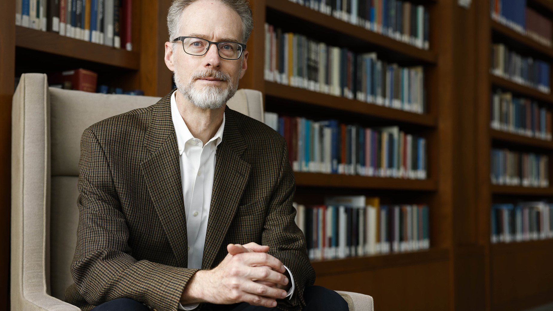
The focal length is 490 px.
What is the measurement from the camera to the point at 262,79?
6.97ft

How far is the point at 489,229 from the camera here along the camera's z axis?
3360 mm

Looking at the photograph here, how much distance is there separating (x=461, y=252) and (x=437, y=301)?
415 mm

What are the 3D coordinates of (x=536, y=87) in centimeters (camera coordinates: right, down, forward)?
(224, -59, 425)

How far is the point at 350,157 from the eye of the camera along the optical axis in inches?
104

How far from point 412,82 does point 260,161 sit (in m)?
1.96

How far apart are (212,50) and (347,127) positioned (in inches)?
58.0

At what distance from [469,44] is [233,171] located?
8.63 feet

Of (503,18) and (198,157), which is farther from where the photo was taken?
(503,18)

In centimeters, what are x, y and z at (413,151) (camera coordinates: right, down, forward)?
(85, -3, 305)

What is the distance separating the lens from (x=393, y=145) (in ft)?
9.54

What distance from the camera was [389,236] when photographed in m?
2.83

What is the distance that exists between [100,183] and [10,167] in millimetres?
432

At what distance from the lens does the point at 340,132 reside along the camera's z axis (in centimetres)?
260

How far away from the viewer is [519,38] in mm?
3857

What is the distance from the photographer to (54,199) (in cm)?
140

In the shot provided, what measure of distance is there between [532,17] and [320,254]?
10.1ft

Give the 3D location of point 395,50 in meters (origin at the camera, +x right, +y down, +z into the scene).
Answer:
(0.69, -0.61, 2.86)

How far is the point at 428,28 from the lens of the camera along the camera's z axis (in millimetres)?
3195

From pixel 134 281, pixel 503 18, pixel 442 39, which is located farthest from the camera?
pixel 503 18

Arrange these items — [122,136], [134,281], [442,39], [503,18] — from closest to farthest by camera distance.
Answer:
[134,281] < [122,136] < [442,39] < [503,18]

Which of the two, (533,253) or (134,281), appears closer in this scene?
(134,281)
